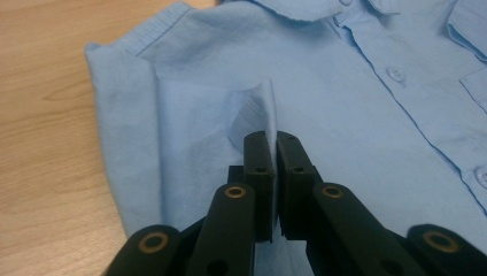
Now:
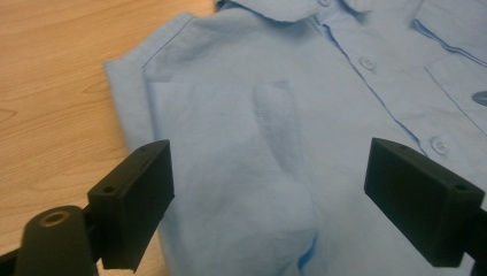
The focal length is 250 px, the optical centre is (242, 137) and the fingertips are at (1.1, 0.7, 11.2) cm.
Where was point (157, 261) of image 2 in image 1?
out of view
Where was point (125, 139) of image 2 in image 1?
[104, 162]
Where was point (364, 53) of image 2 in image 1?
[391, 62]
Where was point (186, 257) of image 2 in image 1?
out of view
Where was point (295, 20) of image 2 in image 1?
[313, 19]
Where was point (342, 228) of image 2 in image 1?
out of view
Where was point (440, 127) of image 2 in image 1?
[483, 153]
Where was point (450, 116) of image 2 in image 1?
out of view
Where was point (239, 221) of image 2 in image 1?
out of view
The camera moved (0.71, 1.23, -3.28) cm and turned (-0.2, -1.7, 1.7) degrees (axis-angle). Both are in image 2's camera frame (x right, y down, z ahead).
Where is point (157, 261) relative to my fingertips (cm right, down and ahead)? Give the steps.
In image 1: out of view, so can't triangulate
Depth by eye ≈ 12.3 cm
Right of the camera = (x - centre x) * depth / focal length = (157 - 242) * 12.3 / 250 = -4.2 cm
Down from the camera = (y - centre y) * depth / focal length = (261 - 137) * 12.3 / 250 = 6.1 cm
From the fingertips = (right, down, depth) - fingertips = (-4.2, 6.1, 12.3) - (1.1, 0.7, 11.2) = (-5.3, 5.4, 1.1) cm
Between the fingers? no
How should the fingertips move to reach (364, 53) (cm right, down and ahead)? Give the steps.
In image 1: (391, 62)
Lens distortion: small
With the camera's turn undone = (391, 62) rotated by (0.2, 1.7, -1.7) degrees = (399, 55)
Parallax in x = 399 - 364 = 35 px
Pixels from centre = 399 - 242 = 157 px
Depth = (focal length * move right - pixels from centre * move ahead) / parallax = (250 * 0.71 - 157 * (-3.28)) / 35 = (177.5 - (-514.96)) / 35 = 692.46 / 35 = 19.8 cm
Right of the camera = (x - centre x) * depth / focal length = (364 - 242) * 19.8 / 250 = 9.7 cm
Down from the camera = (y - centre y) * depth / focal length = (53 - 137) * 19.8 / 250 = -6.7 cm
From the fingertips = (right, down, depth) - fingertips = (9.7, -6.7, 19.8) - (1.1, 0.7, 11.2) = (8.6, -7.4, 8.6) cm
Between the fingers? no
